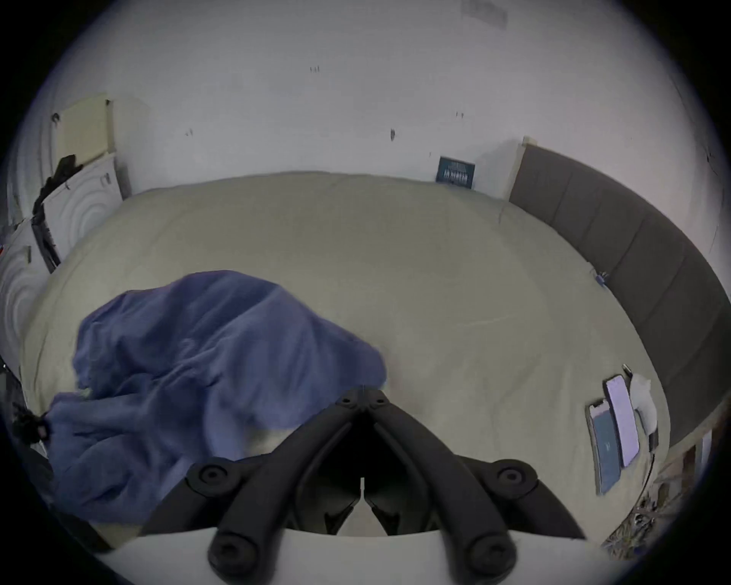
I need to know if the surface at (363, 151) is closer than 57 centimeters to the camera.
No.
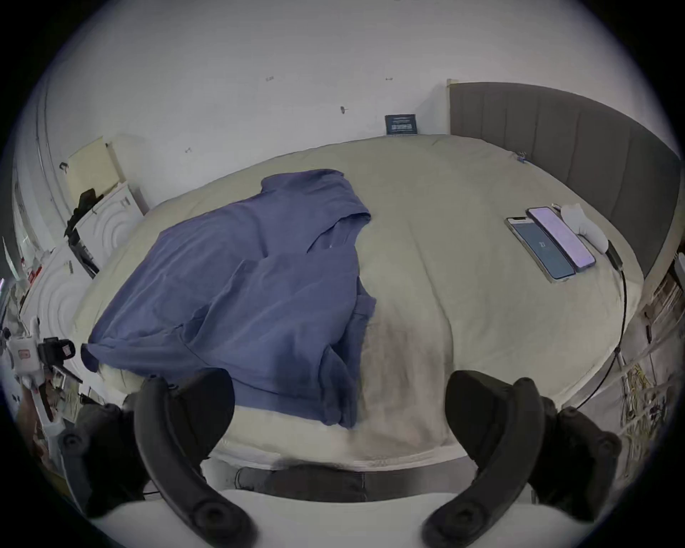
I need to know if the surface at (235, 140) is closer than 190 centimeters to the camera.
Yes.
